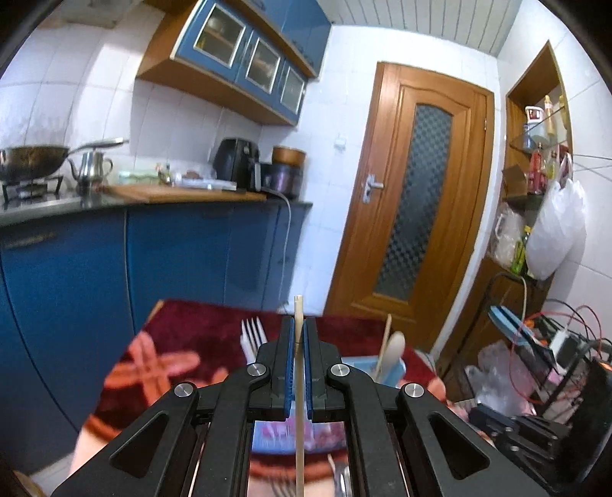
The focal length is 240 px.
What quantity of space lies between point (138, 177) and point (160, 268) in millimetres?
462

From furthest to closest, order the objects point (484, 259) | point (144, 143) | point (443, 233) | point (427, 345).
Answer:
point (427, 345), point (443, 233), point (484, 259), point (144, 143)

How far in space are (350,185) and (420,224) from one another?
0.514 m

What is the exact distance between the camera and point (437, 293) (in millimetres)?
1348

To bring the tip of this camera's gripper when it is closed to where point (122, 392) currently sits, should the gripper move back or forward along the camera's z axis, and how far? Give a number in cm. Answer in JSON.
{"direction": "forward", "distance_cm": 8.2}

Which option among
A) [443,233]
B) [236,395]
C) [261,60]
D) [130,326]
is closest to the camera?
[236,395]

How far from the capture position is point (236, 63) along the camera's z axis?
2.552 ft

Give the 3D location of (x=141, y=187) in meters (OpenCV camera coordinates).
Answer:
(-0.557, -0.260, 0.661)

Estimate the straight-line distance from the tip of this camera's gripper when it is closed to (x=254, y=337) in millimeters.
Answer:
320

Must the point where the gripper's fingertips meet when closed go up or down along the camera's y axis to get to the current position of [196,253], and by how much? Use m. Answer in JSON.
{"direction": "up", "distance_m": 0.065}

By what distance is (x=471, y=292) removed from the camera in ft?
3.772

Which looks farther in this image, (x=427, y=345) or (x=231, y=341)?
(x=427, y=345)

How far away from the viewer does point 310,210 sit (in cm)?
159.9

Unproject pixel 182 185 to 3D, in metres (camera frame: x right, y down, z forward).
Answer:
(-0.496, -0.320, 0.864)

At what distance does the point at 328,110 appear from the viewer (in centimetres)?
138.8

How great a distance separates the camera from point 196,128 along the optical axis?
107.1 cm

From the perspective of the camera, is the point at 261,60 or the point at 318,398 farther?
the point at 261,60

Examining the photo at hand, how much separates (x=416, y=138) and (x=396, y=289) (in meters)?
0.968

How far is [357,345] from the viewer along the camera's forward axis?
0.463 metres

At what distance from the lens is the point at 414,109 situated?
1.121 m

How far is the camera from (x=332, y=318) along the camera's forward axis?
21.82 inches

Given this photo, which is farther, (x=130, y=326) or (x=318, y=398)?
(x=130, y=326)

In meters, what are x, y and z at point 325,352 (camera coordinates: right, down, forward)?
(0.010, 0.037, 0.091)

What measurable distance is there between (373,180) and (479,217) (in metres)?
0.739

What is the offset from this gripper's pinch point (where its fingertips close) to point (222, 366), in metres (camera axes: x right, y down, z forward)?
(-0.123, 0.129, 0.202)

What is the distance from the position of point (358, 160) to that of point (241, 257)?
0.968 metres

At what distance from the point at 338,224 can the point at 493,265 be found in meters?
1.013
